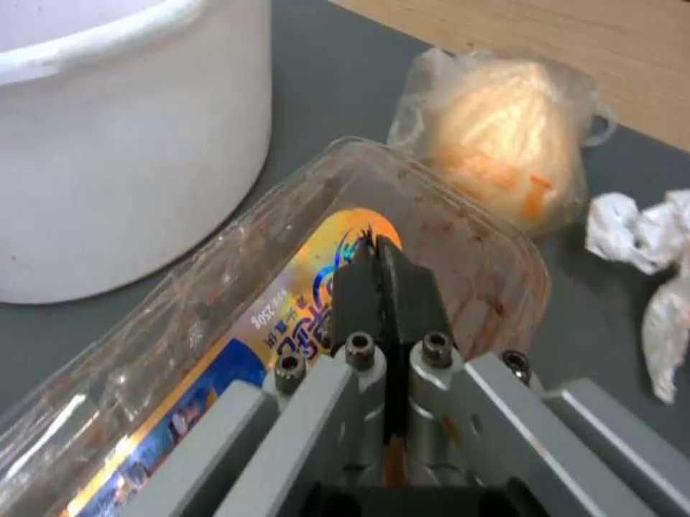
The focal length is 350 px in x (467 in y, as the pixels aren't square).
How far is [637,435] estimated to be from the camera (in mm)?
64

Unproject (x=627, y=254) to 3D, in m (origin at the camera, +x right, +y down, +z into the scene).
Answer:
(0.120, -0.001, 0.147)

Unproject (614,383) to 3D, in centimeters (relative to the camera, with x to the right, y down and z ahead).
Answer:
(11.1, 3.9, 14.3)

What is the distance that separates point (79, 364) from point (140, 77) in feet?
0.317

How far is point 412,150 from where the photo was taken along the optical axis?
189 millimetres

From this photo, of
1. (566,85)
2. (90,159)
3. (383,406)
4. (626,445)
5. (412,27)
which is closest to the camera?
(626,445)

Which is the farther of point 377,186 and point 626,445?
point 377,186

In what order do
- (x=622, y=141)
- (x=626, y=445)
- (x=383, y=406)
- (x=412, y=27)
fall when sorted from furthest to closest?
(x=412, y=27) > (x=622, y=141) > (x=383, y=406) > (x=626, y=445)

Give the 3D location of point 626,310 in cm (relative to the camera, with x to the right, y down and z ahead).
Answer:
(13.0, 1.8, 16.0)

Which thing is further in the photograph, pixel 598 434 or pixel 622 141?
pixel 622 141

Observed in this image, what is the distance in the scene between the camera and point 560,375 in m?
0.145

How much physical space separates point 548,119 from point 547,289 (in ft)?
0.197

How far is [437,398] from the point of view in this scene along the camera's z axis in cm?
8.6

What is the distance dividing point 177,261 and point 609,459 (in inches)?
7.17

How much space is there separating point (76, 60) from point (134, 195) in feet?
0.154

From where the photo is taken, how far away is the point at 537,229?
6.87 inches

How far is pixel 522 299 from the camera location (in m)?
0.164

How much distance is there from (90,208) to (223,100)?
64 millimetres

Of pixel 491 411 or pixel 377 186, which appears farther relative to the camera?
pixel 377 186

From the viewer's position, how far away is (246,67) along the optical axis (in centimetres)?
16.7

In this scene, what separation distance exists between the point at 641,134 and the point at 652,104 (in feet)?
0.164

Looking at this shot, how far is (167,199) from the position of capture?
158mm

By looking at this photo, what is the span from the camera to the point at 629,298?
6.44 inches
